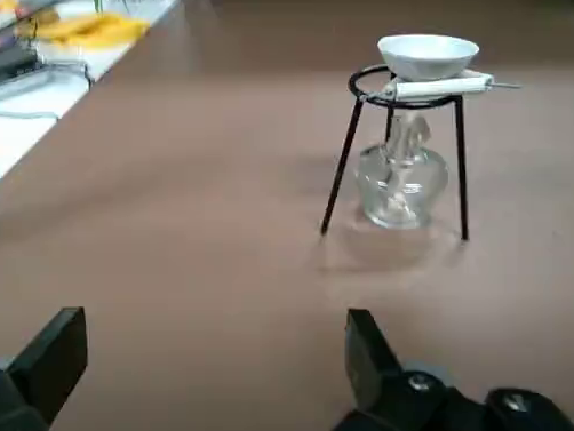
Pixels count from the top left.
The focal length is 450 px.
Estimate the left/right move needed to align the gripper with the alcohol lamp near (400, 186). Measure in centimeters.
13.8 cm to the right.
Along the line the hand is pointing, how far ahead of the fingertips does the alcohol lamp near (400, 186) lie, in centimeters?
22.6 cm.
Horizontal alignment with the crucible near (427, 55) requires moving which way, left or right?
Right.
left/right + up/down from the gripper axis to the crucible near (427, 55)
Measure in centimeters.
12.9 cm to the right and 11.0 cm up.
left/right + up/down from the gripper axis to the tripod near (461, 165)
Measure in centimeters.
18.1 cm to the right and 2.9 cm up.
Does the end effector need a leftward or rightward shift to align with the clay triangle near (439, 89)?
Right.
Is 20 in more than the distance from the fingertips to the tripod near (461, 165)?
Yep.
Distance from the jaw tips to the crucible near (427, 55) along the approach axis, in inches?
6.2 in.
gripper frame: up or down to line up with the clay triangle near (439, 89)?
Up.
